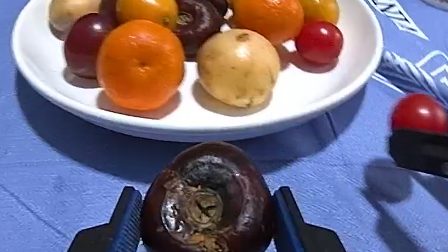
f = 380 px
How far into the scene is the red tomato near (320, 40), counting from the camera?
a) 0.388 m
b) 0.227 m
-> b
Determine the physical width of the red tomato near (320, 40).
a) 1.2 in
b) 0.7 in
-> a
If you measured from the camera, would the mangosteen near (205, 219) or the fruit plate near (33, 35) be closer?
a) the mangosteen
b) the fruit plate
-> a
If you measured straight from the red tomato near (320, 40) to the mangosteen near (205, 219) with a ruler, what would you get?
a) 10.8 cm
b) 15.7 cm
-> b
